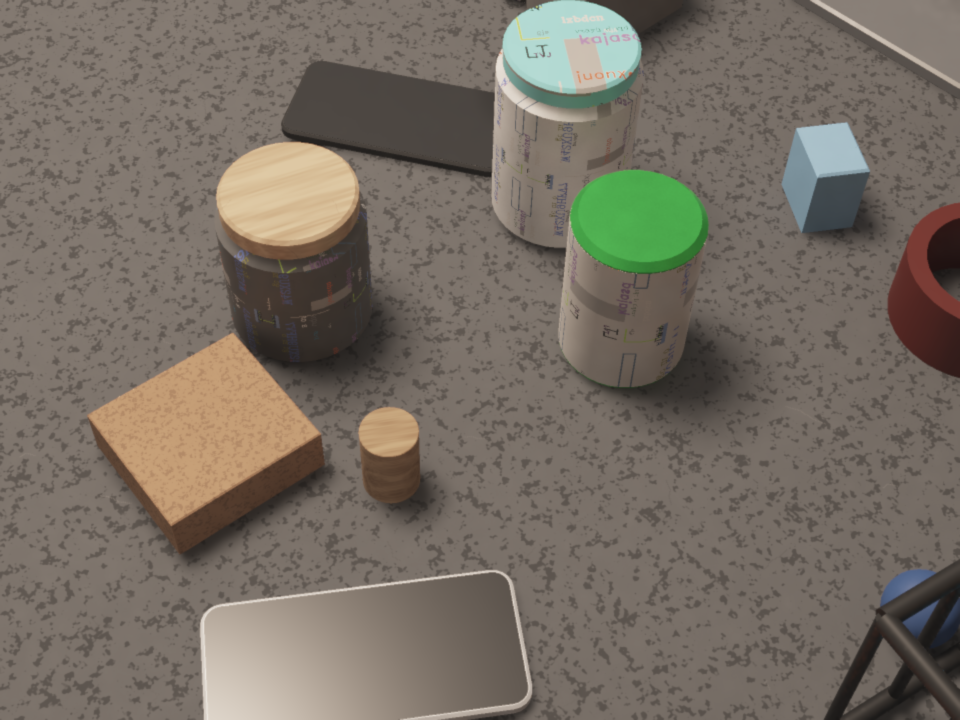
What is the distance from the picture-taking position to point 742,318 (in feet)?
2.88

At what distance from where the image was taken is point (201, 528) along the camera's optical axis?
0.77m

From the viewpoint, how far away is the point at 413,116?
3.164 ft

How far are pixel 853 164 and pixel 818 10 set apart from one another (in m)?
0.20

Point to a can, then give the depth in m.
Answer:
[630,277], 0.762 m

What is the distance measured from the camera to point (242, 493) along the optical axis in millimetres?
773

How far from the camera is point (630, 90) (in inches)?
32.56

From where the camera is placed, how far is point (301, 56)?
3.313 feet

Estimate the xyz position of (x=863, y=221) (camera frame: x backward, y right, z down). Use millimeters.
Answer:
(-926, 243, -88)

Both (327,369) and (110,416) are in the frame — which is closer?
(110,416)

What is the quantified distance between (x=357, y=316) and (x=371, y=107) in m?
0.19

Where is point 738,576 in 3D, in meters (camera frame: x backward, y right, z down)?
(-0.772, 0.136, 0.114)

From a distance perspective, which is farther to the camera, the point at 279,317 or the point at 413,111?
the point at 413,111

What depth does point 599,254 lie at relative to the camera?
0.76 metres

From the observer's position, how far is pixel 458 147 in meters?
0.95

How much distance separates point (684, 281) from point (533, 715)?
0.783ft

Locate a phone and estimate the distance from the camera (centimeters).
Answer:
[369,653], 73.2 centimeters

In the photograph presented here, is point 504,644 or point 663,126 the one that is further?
point 663,126

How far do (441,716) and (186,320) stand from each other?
0.968 feet
